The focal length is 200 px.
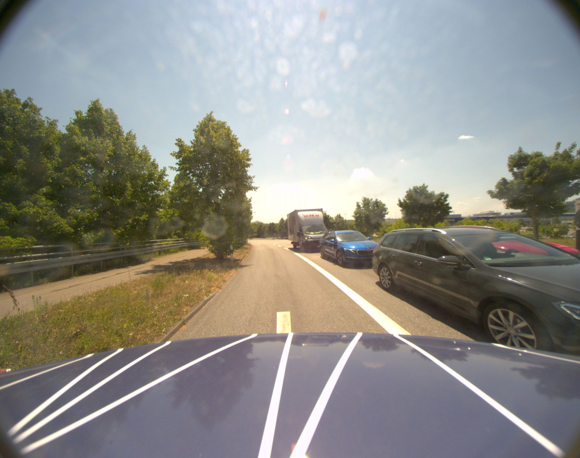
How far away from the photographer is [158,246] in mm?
14047

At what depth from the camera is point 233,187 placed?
10999 mm

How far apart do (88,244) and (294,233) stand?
40.3 feet

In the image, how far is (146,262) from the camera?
1209 centimetres

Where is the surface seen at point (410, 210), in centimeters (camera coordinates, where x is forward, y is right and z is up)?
(3175, 1865, 319)

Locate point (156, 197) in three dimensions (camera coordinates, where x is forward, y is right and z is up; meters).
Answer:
(12.27, -8.08, 2.01)

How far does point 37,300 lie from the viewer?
5.12 meters

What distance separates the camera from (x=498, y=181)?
19204 millimetres

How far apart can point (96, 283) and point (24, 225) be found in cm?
271

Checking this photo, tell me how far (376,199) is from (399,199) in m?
7.44

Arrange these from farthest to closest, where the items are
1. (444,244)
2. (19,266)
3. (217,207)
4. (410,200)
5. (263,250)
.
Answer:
1. (410,200)
2. (263,250)
3. (217,207)
4. (19,266)
5. (444,244)

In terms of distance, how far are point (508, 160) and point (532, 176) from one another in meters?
3.13

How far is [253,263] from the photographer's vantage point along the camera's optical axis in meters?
11.4

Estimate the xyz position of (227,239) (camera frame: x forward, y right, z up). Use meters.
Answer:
(11.68, -3.62, -0.46)

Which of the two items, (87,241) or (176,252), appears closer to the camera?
(87,241)

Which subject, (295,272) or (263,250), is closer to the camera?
(295,272)

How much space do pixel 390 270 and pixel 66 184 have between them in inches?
489

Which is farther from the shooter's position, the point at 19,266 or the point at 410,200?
the point at 410,200

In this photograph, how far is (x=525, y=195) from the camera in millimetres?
17570

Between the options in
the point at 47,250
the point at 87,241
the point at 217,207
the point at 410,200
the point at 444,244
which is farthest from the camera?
the point at 410,200

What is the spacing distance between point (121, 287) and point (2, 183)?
5.50 meters

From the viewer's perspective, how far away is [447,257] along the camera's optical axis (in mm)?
4770

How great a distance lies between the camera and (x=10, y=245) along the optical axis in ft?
19.0
